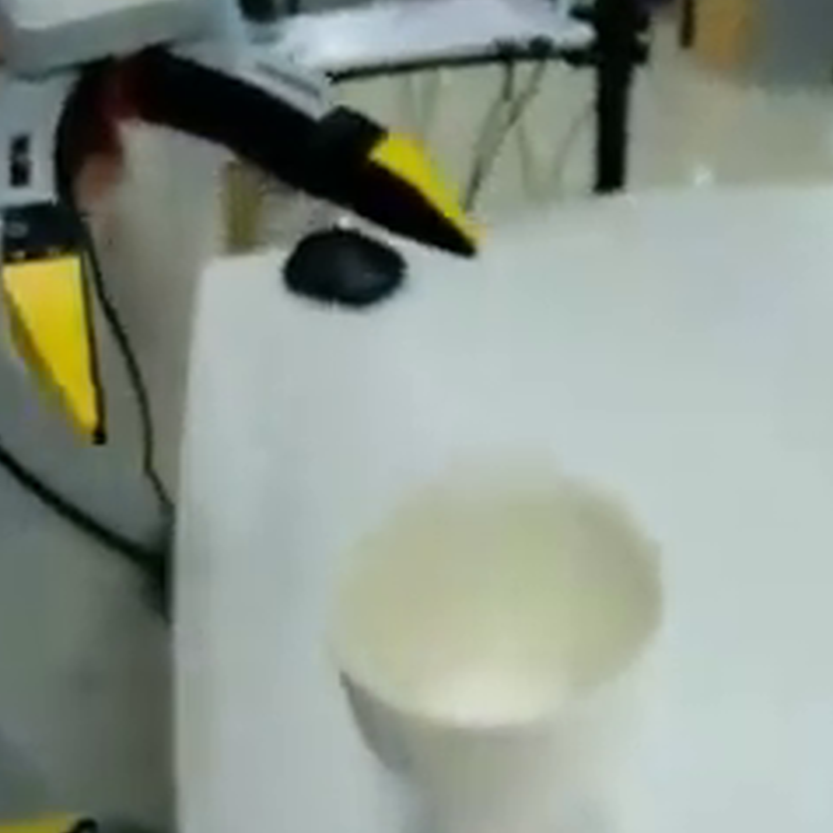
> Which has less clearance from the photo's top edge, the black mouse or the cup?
the black mouse
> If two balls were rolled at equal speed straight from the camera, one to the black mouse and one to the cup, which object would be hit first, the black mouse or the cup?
the cup
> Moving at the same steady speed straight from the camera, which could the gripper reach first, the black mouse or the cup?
the cup
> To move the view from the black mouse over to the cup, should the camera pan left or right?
right
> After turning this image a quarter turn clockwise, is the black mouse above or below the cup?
above
